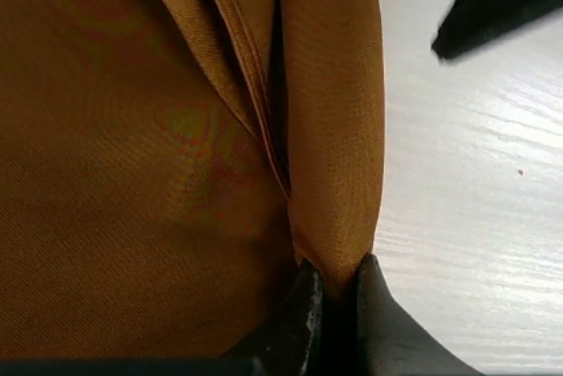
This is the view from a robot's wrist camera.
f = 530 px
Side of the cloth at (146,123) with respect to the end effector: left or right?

left

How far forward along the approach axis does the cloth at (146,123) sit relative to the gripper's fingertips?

2.5 cm

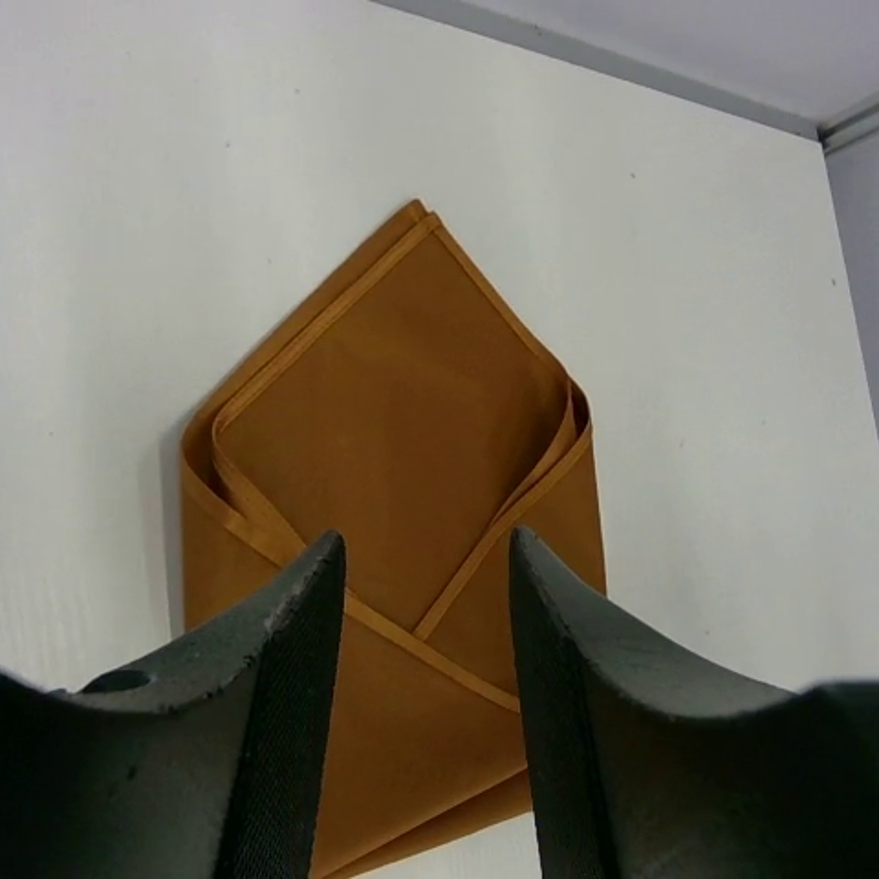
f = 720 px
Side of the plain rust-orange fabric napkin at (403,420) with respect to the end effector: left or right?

left

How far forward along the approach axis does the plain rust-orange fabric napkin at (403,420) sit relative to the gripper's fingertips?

17.7 cm

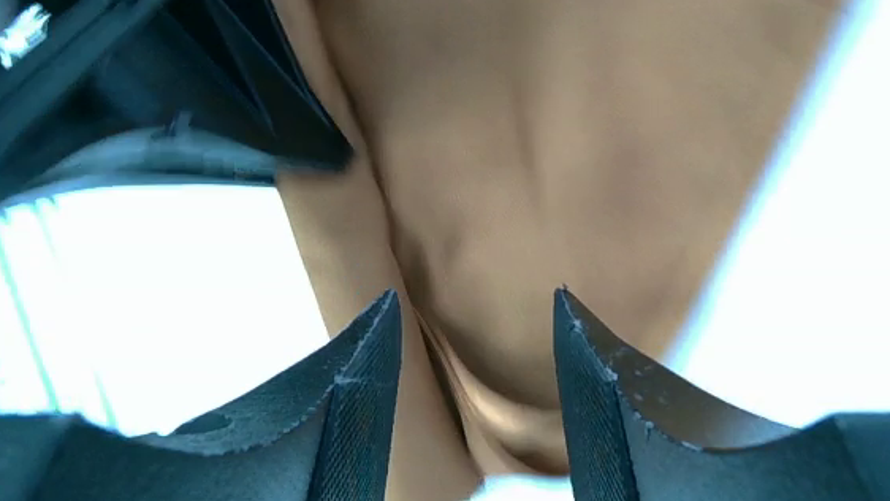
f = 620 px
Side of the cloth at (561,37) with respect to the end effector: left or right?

right

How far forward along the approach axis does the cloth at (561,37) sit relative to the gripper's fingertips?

8.3 cm

